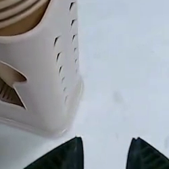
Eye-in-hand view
Compare the depth of pixel <148, 49> and pixel <60, 66>. Which is farther? Answer in JSON.

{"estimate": "pixel <148, 49>"}

Tell me which of pixel <15, 19> and pixel <126, 48> is more distant from the lens. Answer in JSON.

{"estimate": "pixel <126, 48>"}

At what distance from the camera does pixel <30, 109> appear? Measure in cm. Round it. Answer in JSON.

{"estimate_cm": 24}

How far away does pixel <134, 21> sit from the point where this was shot? Measure in cm. Round it. Answer in JSON.

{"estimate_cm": 35}

Kindly provide the distance between pixel <148, 49> and pixel <128, 89>. Measure in cm. Round it. Answer in JSON.

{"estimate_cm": 5}

